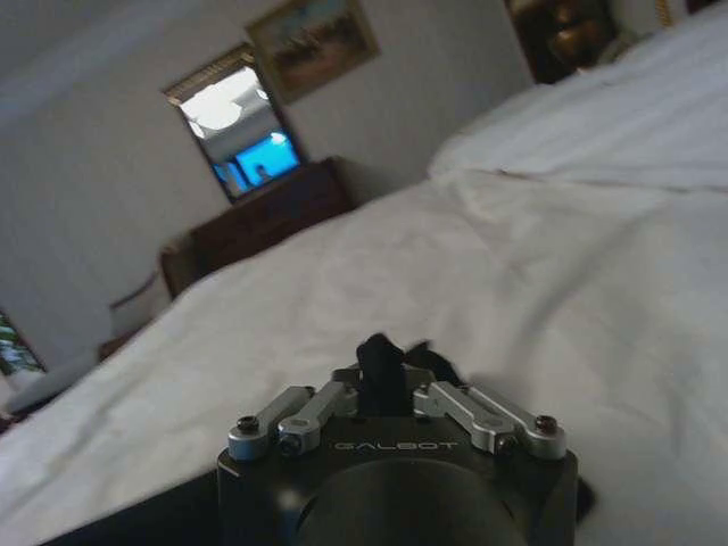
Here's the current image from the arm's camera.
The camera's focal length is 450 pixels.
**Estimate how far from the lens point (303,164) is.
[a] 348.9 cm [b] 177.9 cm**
[a] 348.9 cm

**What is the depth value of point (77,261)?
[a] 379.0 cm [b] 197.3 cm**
[a] 379.0 cm

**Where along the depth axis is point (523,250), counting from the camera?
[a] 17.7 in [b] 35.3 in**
[a] 17.7 in

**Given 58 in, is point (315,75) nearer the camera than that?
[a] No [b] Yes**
[a] No

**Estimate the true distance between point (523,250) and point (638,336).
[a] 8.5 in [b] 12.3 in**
[a] 8.5 in

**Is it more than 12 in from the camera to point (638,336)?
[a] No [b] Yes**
[a] No

